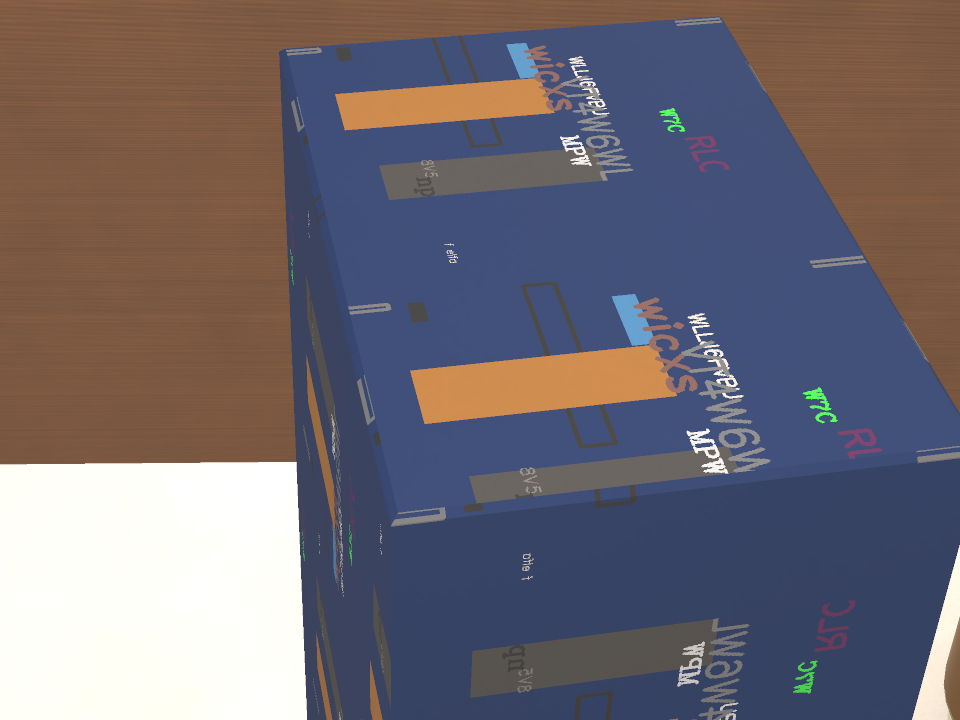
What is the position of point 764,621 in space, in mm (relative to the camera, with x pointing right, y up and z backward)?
(30, -28, -199)

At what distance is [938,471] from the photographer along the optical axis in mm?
190

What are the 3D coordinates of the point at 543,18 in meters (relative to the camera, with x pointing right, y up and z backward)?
(0.025, 0.135, -0.742)

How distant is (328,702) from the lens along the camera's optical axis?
279 millimetres

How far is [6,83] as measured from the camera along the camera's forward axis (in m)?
0.75

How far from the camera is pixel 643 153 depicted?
0.23 metres

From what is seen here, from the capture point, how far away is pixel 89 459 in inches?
34.64

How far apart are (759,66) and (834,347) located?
1.894 feet

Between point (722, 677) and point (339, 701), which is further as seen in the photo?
point (339, 701)

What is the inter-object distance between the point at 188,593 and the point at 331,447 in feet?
0.62

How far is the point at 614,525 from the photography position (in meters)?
0.18

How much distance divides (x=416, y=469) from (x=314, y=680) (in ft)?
0.42

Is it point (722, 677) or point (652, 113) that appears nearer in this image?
point (722, 677)

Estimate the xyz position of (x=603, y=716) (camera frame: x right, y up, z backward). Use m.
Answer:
(0.013, -0.039, -0.204)

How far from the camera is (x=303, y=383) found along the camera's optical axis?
0.865 feet

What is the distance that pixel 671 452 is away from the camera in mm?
187

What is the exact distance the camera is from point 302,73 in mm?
241

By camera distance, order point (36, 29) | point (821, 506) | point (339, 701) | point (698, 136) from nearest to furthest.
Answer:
point (821, 506)
point (698, 136)
point (339, 701)
point (36, 29)

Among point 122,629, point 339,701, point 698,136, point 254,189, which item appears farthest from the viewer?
point 254,189

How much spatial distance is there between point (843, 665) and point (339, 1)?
0.56m

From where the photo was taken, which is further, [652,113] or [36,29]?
[36,29]

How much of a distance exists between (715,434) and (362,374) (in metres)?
0.04

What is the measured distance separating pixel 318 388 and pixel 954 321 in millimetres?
654
